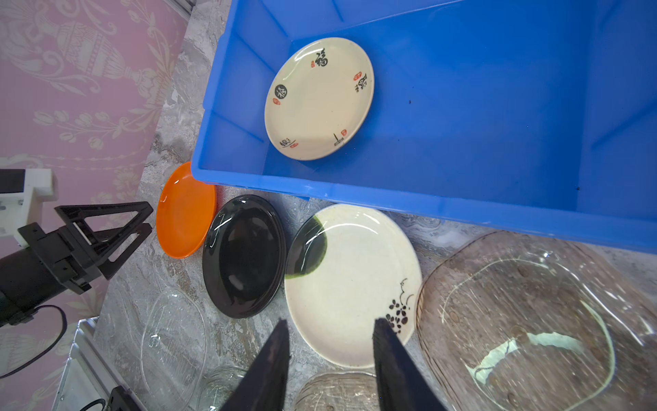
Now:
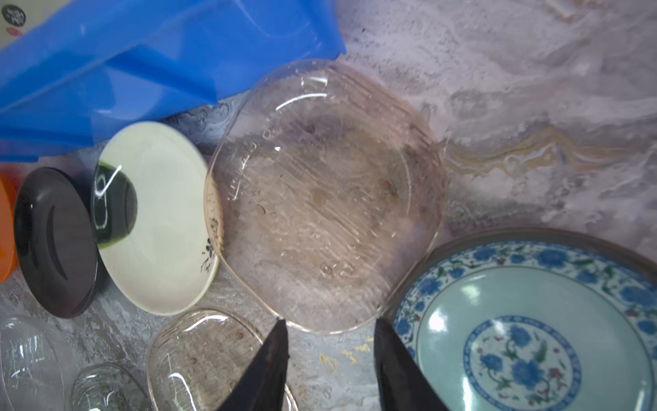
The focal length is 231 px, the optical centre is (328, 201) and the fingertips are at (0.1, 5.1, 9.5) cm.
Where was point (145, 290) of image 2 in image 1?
[311, 328]
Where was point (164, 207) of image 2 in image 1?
[350, 268]
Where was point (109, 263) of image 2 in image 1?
[288, 292]
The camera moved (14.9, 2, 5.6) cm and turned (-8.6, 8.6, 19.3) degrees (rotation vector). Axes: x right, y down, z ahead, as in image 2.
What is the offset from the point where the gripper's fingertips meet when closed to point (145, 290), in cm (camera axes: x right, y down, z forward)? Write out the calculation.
Same point in image 1: (311, 328)
Lens distortion: small
Corrected for the turn = (311, 328) rotated by (8.6, -8.6, -19.3) degrees = (314, 292)
Disparity in x = 314 − 145 = 169 px
Pixels from centre = 314 − 328 = -14 px
Depth = (focal length × move right − pixels from centre × move ahead) / disparity = (231 × 14.9 − (-14) × 5.6) / 169 = (3441.9 − (-78.4)) / 169 = 3520.3 / 169 = 20.8 cm
Right of the camera ≈ -16.5 cm
Down from the camera ≈ 7.5 cm
Offset = (right, down, depth) − fingertips = (-16.5, 7.5, 20.8) − (0.1, 5.1, 9.5) = (-16.6, 2.4, 11.3) cm
Between the fingers? no
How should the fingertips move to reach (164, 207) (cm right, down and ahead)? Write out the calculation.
Same point in image 1: (350, 268)
Lens distortion: small
Corrected for the turn = (350, 268) rotated by (8.6, -8.6, -19.3) degrees = (330, 227)
Disparity in x = 330 − 164 = 166 px
Pixels from centre = 330 − 328 = 2 px
Depth = (focal length × move right − pixels from centre × move ahead) / disparity = (231 × 14.9 − 2 × 5.6) / 166 = (3441.9 − 11.2) / 166 = 3430.7 / 166 = 20.7 cm
Right of the camera = (x − centre x) × depth / focal length = (164 − 328) × 20.7 / 231 = -14.7 cm
Down from the camera = (y − centre y) × depth / focal length = (207 − 201) × 20.7 / 231 = 0.5 cm
Offset = (right, down, depth) − fingertips = (-14.7, 0.5, 20.7) − (0.1, 5.1, 9.5) = (-14.8, -4.6, 11.2) cm
Between the fingers? no
